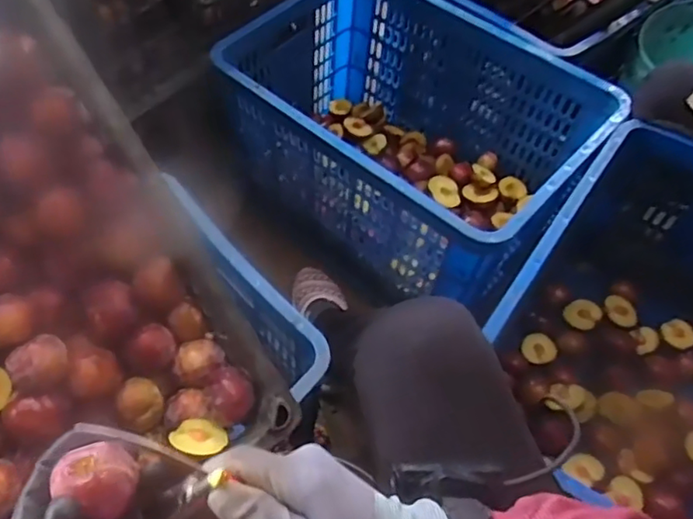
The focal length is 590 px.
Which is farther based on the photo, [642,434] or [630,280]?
[630,280]

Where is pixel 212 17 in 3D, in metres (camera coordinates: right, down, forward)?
(-0.208, -0.367, 0.910)

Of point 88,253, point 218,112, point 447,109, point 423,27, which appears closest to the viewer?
point 88,253

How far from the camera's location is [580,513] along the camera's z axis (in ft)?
1.137

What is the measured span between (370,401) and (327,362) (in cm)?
11.0

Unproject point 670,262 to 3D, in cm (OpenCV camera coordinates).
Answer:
(49.7, 0.8, 98.5)

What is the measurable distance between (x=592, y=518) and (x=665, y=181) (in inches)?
29.09

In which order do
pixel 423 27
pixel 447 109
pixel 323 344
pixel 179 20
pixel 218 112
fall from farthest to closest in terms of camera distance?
pixel 447 109
pixel 423 27
pixel 218 112
pixel 179 20
pixel 323 344

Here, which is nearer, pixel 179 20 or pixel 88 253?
pixel 88 253

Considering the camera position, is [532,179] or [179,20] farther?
[532,179]

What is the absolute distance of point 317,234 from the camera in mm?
1052

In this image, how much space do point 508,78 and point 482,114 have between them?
0.354 feet

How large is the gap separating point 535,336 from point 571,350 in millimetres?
57

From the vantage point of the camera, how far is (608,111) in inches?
36.63

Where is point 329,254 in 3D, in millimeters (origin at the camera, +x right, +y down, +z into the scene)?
(-35, -8, 1064)

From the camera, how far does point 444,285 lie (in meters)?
0.891

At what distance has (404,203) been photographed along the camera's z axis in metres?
0.820

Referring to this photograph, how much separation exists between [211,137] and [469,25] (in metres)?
0.461

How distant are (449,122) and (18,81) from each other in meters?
0.882

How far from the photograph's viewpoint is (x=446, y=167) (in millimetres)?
1159

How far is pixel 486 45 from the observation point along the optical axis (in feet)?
3.350

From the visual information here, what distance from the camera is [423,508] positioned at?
350 millimetres

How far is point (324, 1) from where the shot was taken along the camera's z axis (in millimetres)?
1081
